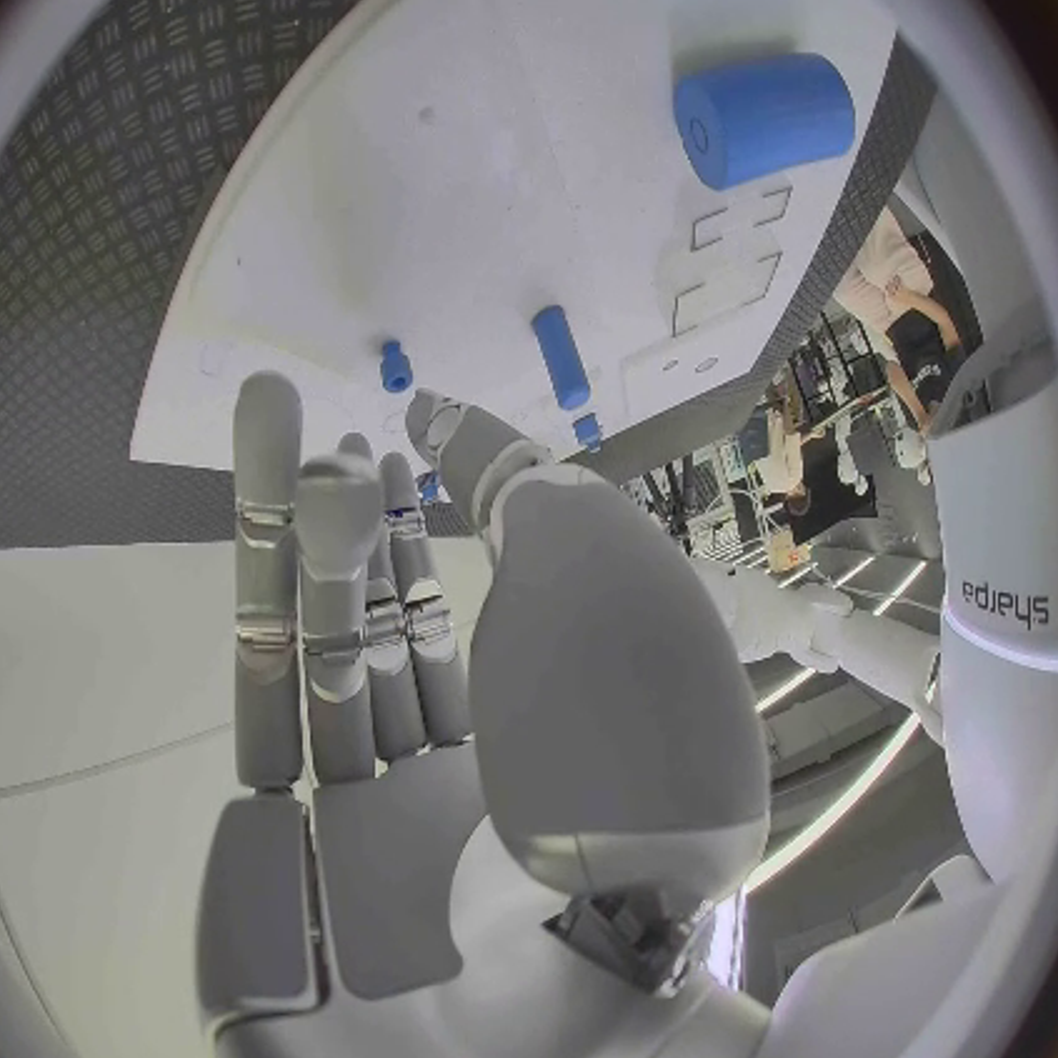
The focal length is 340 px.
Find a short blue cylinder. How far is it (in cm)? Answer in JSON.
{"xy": [554, 333], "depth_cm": 14.1}
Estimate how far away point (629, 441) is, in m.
0.418
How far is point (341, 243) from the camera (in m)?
0.086
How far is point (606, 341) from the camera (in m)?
0.187
